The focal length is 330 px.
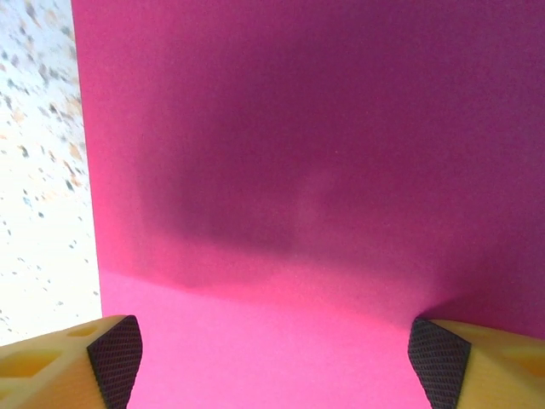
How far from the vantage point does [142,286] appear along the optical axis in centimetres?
11.2

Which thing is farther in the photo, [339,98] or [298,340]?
[298,340]

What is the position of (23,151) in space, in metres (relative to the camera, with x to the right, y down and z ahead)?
(-0.078, -0.018, 0.103)

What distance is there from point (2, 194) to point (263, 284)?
0.312 ft

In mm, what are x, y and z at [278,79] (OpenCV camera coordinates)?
(1, -29, 75)

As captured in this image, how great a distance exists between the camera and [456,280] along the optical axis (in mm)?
82

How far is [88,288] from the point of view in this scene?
119mm

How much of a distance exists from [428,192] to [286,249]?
39mm

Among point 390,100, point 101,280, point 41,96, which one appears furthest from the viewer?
point 101,280

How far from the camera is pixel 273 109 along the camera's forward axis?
0.257ft

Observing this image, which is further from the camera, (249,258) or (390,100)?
(249,258)

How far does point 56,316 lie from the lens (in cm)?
13.1

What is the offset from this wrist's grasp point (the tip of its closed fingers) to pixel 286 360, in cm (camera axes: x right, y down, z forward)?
(0.3, 1.4, 1.4)

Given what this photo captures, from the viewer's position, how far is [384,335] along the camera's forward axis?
0.094 metres

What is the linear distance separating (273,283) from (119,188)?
54 mm

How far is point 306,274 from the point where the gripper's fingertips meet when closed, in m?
0.018

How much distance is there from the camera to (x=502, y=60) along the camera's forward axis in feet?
0.208

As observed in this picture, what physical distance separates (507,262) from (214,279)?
7.8 centimetres

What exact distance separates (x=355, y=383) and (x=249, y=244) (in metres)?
0.056

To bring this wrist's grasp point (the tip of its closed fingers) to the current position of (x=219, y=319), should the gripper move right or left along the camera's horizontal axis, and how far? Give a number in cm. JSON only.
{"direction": "left", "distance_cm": 1.9}

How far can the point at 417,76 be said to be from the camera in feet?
0.223

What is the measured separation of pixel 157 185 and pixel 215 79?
0.035 metres

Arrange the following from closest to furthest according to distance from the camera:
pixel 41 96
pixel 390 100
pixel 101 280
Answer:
pixel 390 100
pixel 41 96
pixel 101 280

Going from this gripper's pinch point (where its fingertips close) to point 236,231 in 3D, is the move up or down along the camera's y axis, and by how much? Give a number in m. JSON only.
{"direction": "up", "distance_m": 0.028}

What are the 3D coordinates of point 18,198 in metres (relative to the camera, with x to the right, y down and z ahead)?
(-0.086, -0.003, 0.111)

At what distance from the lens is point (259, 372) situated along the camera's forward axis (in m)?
0.113

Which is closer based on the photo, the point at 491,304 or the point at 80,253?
the point at 491,304
